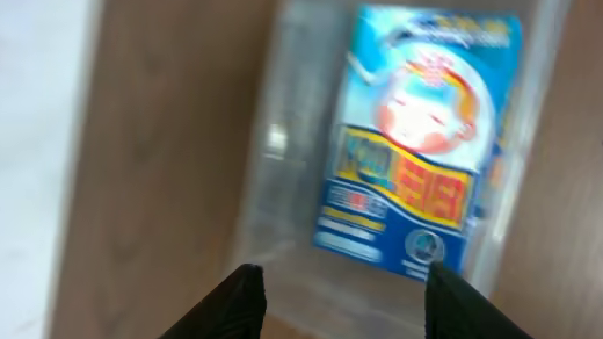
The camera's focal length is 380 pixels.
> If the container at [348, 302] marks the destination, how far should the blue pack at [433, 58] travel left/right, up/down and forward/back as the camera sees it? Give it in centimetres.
left: 5.2; down: 17.8; forward: 5.6
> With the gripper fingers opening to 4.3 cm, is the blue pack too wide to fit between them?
yes
